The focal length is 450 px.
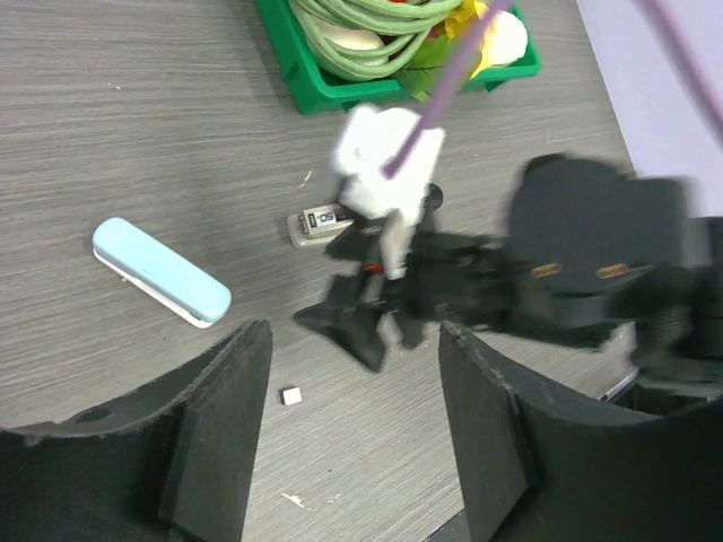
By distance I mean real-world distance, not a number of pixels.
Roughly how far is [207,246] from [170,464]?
32.9 centimetres

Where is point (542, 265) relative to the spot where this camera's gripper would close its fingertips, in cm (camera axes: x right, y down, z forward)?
(6.9, -2.1, 1.2)

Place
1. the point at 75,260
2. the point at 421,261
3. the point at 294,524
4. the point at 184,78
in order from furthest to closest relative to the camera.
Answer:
the point at 184,78 > the point at 294,524 > the point at 75,260 > the point at 421,261

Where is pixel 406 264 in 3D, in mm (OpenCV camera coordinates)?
(24, -5, 246)

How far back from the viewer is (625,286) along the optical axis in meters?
0.163

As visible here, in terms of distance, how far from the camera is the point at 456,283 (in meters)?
0.242

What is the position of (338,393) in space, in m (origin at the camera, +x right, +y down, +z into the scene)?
(-0.023, 0.112, 0.412)

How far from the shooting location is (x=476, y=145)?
59.0 centimetres

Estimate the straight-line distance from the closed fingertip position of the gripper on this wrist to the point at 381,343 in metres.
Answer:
0.131

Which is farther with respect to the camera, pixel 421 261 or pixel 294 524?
pixel 294 524

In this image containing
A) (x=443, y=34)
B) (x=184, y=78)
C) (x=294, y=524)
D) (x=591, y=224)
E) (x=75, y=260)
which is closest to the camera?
(x=591, y=224)

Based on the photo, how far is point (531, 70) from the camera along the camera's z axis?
590mm

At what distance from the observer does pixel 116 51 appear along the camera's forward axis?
368 millimetres

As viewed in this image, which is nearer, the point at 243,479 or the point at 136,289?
the point at 243,479

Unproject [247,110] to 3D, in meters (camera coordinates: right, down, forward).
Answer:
(-0.109, -0.156, 0.422)

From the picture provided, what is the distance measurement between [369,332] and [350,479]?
21.3cm

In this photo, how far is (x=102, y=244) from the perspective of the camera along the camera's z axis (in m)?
0.302

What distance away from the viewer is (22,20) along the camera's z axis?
1.101 feet

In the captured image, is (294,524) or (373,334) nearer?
(373,334)

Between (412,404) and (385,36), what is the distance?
0.373 metres

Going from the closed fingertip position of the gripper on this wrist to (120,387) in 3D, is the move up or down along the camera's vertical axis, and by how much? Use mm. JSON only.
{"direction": "down", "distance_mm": 66}

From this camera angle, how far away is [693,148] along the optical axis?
30.00 inches

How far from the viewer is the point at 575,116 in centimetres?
74.6

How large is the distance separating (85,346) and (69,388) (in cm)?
3.0

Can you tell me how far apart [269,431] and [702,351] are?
0.306 m

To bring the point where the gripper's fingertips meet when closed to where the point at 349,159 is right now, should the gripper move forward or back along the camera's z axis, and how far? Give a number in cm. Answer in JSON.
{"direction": "forward", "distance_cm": 3.6}

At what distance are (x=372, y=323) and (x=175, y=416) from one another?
0.604 feet
